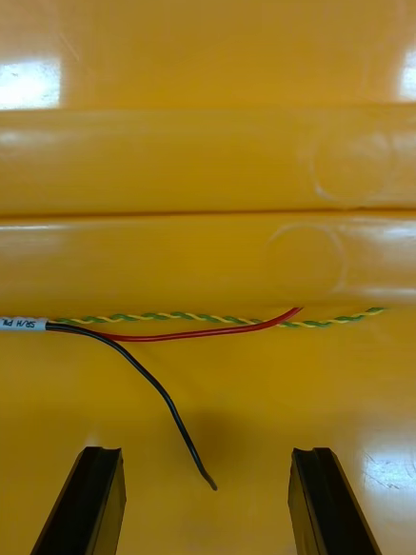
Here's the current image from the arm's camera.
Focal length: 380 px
Of the spot at pixel column 260, row 453 and the spot at pixel column 79, row 37, which sits deeper in the scene?
the spot at pixel column 260, row 453
Of the spot at pixel column 380, row 430 and the spot at pixel column 175, row 84, which sits deeper in the scene?
the spot at pixel column 380, row 430
The spot at pixel column 348, row 30 is how far from the camera?
about 10.8 cm
From this vantage point, how far off is the spot at pixel column 231, row 327?
about 12.7 cm
Depth of the spot at pixel column 148, row 356 from the viewer?
about 13.0 cm
